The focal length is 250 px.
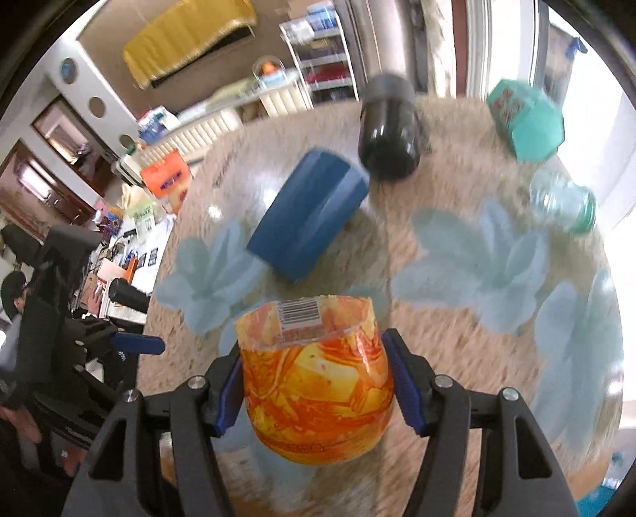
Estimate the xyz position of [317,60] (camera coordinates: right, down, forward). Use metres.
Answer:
(-0.019, -1.204, 1.012)

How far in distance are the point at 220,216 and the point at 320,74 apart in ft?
5.17

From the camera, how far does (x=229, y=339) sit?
21.7 centimetres

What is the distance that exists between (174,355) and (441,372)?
0.867 ft

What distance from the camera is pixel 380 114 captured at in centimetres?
21.8

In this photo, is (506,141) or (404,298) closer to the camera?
(404,298)

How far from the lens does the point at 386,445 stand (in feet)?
0.48

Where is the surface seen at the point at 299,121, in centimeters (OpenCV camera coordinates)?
(-3.5, -24.8, 34.9)

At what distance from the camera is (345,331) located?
0.08 metres

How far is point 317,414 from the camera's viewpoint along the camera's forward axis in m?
0.07

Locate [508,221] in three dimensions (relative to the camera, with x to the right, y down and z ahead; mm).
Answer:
(192, -50, 192)

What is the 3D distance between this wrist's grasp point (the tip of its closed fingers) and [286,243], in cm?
9.7

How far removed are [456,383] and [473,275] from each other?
147 mm

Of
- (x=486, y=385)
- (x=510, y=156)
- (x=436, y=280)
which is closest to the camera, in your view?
(x=486, y=385)

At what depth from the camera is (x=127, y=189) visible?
0.80m

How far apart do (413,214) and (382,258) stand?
58 millimetres

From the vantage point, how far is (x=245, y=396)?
0.280 ft

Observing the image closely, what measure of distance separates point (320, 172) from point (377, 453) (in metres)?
0.23

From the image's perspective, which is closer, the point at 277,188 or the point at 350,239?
the point at 350,239

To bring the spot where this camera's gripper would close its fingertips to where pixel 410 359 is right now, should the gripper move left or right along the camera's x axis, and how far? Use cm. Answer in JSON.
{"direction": "right", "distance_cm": 3.4}

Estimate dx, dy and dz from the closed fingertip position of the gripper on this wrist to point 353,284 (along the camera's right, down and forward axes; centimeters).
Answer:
(2.8, -2.5, 8.0)

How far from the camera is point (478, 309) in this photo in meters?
0.17

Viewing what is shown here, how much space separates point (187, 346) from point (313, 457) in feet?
0.69

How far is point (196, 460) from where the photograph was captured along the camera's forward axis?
41mm

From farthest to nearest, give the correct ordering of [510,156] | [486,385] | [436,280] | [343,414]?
1. [510,156]
2. [436,280]
3. [486,385]
4. [343,414]

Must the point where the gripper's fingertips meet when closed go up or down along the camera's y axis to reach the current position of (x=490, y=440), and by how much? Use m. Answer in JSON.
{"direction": "down", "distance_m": 0.021}

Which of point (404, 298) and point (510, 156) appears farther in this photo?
point (510, 156)
